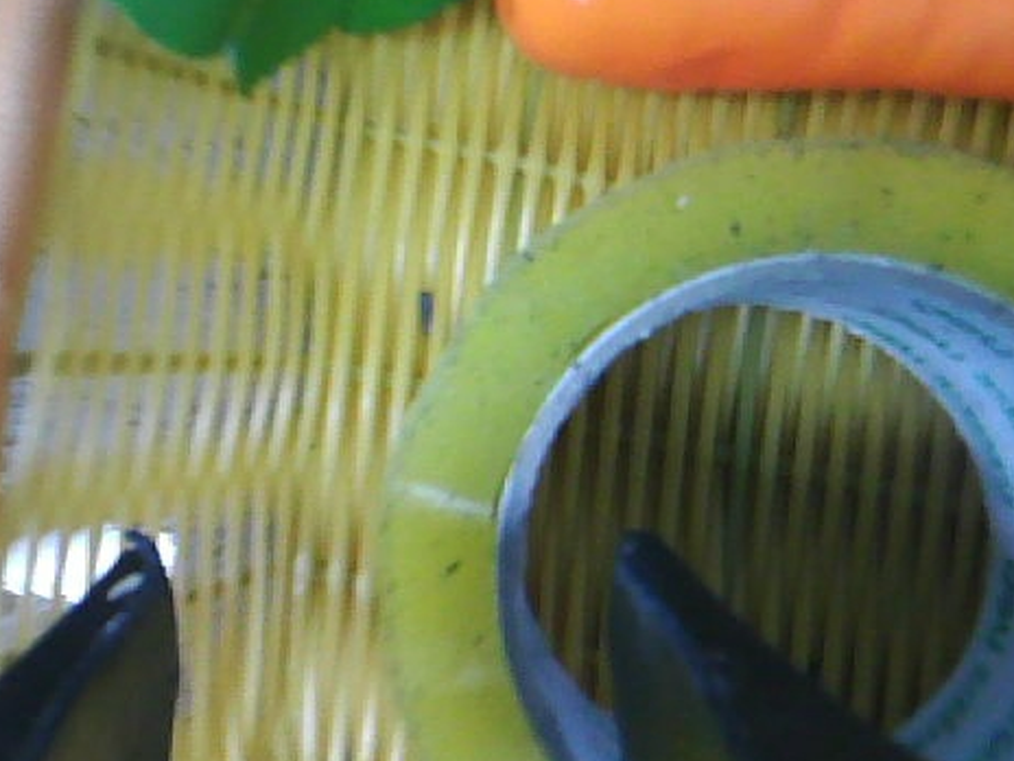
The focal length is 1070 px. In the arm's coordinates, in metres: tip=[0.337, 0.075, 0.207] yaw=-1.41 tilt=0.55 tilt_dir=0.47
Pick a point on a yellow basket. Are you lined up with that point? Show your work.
Yellow basket: pixel (202, 289)
Going straight down, the gripper lands at: (419, 595)
Offset right in the picture ≈ -0.038 m
Offset up in the picture ≈ 0.048 m
Picture right, in the arm's axes = (cos(yaw), sin(yaw)) = (cos(-1.41), sin(-1.41)) = (0.160, -0.987)
Picture up, in the arm's axes = (-sin(yaw), cos(yaw)) = (0.987, 0.160)
Move = offset right · picture right + offset up · picture up = -0.038 · (0.160, -0.987) + 0.048 · (0.987, 0.160) = (0.041, 0.045) m
Goal = tip + move = (0.337, 0.075) + (0.041, 0.045) = (0.378, 0.120) m
Length of the move = √(0.041² + 0.045²) = 0.061 m
Lined up (within 0.02 m)? 0.061 ≥ 0.02, so no
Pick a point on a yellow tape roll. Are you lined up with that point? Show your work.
Yellow tape roll: pixel (916, 246)
Going straight down, the gripper lands at: (419, 595)
Offset right in the picture ≈ 0.066 m
Offset up in the picture ≈ 0.043 m
Picture right, in the arm's axes = (cos(yaw), sin(yaw)) = (cos(-1.41), sin(-1.41)) = (0.160, -0.987)
Picture up, in the arm's axes = (-sin(yaw), cos(yaw)) = (0.987, 0.160)
Move = offset right · picture right + offset up · picture up = 0.066 · (0.160, -0.987) + 0.043 · (0.987, 0.160) = (0.053, -0.058) m
Goal = tip + move = (0.337, 0.075) + (0.053, -0.058) = (0.390, 0.017) m
Length of the move = √(0.053² + (-0.058)²) = 0.079 m
Lined up (within 0.02 m)? 0.079 ≥ 0.02, so no
